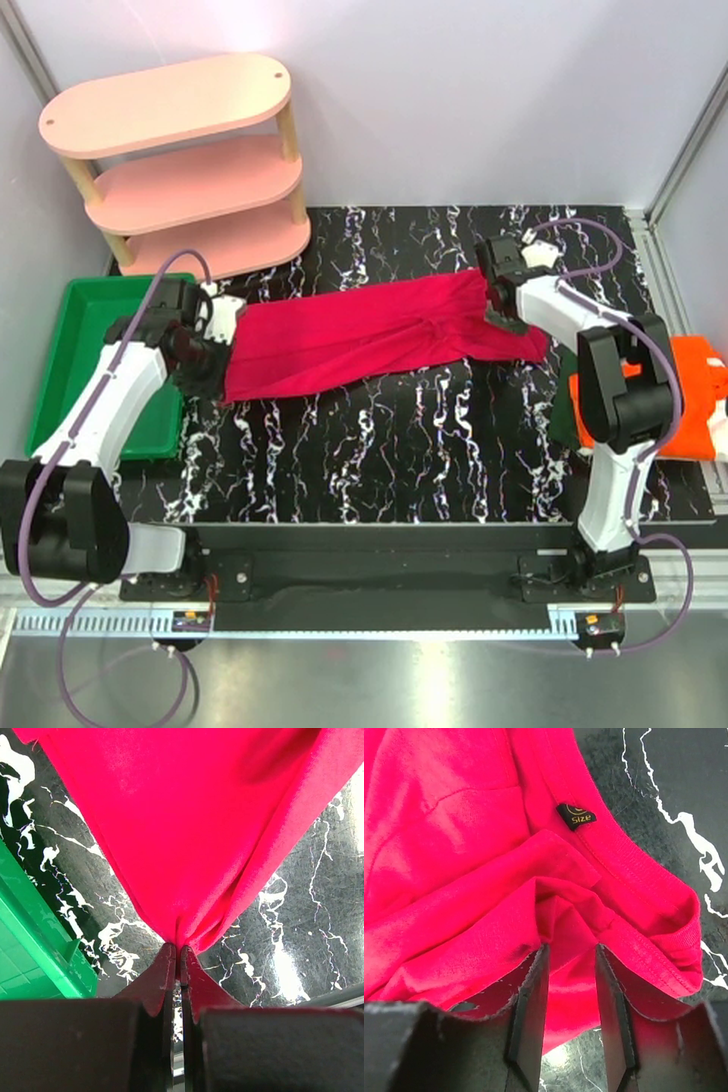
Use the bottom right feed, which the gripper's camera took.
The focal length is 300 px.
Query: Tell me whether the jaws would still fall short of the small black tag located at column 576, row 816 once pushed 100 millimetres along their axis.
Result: no
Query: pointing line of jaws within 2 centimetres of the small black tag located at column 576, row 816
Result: no
